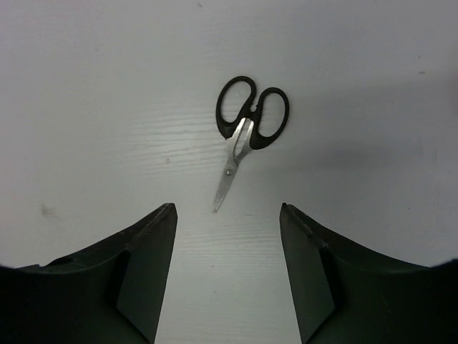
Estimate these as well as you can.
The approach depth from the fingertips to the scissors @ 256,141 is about 3.5 in.
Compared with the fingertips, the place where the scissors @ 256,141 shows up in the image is higher.
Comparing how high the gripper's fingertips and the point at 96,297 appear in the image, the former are higher.
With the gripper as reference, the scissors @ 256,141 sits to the right.
